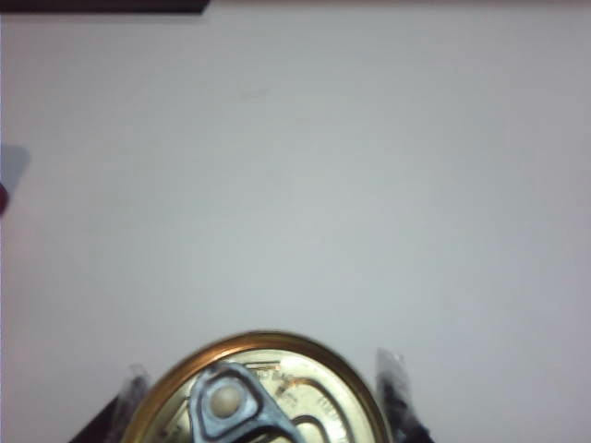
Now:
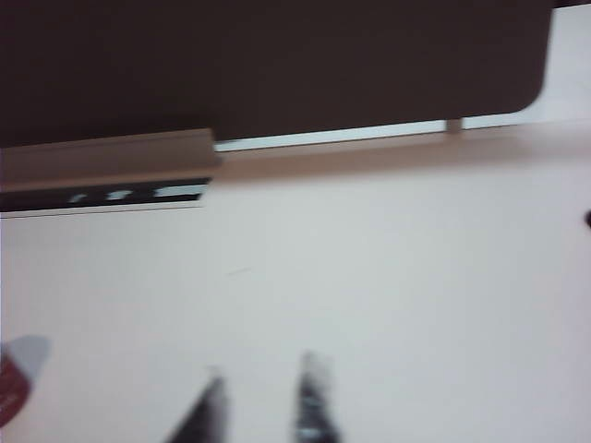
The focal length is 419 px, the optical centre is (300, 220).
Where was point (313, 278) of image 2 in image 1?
[345, 111]
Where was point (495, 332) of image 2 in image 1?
[557, 177]
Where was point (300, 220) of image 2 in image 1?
[326, 48]
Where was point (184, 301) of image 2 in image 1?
[192, 125]
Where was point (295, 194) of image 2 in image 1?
[319, 20]
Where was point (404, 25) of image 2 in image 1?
out of view
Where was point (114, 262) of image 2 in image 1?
[104, 79]
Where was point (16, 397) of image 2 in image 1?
out of view
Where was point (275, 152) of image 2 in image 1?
out of view
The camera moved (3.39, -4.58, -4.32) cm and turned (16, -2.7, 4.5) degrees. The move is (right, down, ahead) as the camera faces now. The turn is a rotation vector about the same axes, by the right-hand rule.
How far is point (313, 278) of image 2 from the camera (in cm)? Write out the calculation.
Same point in image 1: (345, 111)
Lens distortion: small
Without the rotation = (345, 111) rotated by (-16, 2.7, -4.5) degrees = (359, 226)
Parallax in y = 226 - 278 = -52 px
Pixels from centre = 226 - 220 = 6 px
Depth = (focal length * move down - pixels from centre * move ahead) / parallax = (419 * (-4.58) - 6 * (-4.32)) / (-52) = (-1919.02 - (-25.92)) / (-52) = -1893.1 / (-52) = 36.4 cm
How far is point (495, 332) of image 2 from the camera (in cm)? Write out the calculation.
Same point in image 1: (557, 177)
Lens distortion: small
Without the rotation = (557, 177) rotated by (-16, 2.7, -4.5) degrees = (586, 274)
Parallax in x = 586 - 495 = 91 px
Pixels from centre = 586 - 300 = 286 px
Depth = (focal length * move right - pixels from centre * move ahead) / parallax = (419 * 3.39 - 286 * (-4.32)) / 91 = (1420.41 - (-1235.52)) / 91 = 2655.93 / 91 = 29.2 cm
